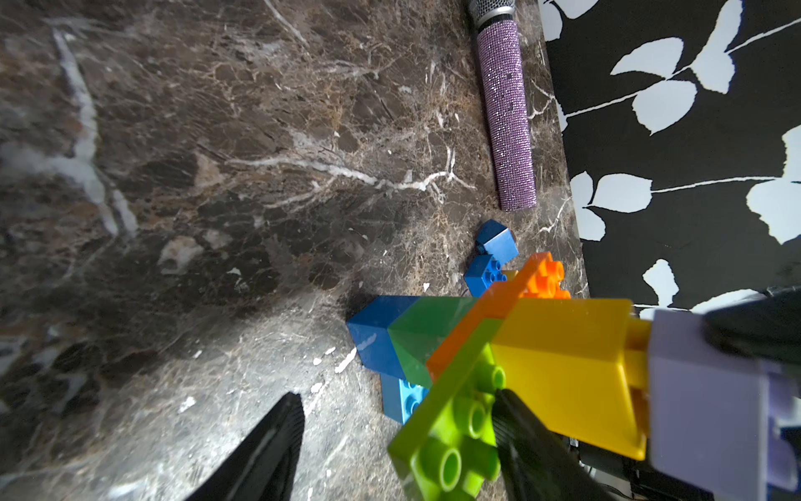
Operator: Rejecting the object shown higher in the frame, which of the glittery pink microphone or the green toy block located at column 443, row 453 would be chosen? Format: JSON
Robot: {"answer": "the green toy block"}
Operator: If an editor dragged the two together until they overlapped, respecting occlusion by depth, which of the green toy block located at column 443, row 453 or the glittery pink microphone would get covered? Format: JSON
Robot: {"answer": "the glittery pink microphone"}
